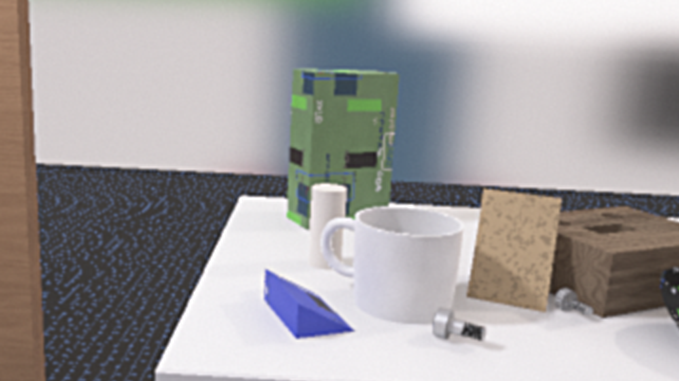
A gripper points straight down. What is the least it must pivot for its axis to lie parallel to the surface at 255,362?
Approx. 90°
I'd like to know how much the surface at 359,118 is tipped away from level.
Approx. 90°
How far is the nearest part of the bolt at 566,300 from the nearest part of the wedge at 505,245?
Approx. 6 mm
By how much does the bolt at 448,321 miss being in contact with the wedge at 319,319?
Approx. 58 mm
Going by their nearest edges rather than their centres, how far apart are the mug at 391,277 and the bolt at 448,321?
Approx. 12 mm
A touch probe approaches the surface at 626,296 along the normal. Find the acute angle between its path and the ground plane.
Approx. 0°
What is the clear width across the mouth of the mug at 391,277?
Approx. 86 mm
